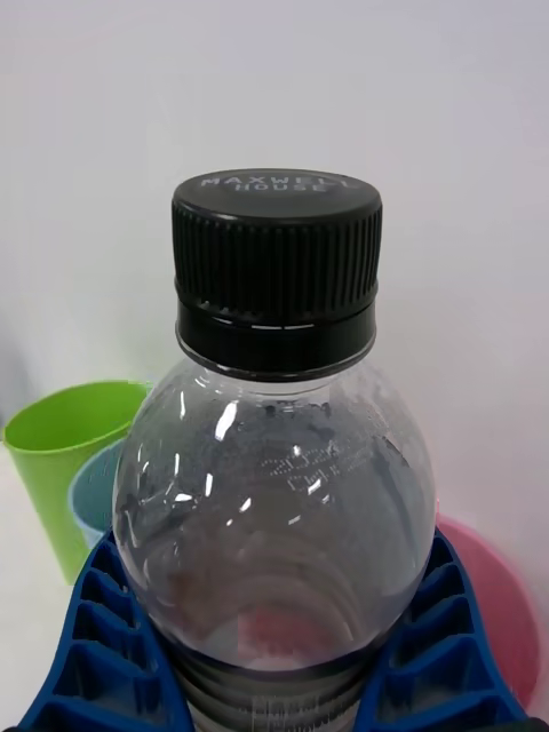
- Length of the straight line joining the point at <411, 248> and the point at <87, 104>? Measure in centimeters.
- 36.3cm
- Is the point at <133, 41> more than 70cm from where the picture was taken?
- No
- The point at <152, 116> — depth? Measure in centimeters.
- 37.0cm
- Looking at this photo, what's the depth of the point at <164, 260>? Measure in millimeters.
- 437mm
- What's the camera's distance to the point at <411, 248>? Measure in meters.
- 0.256m
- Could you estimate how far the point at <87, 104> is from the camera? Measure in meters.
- 0.431m
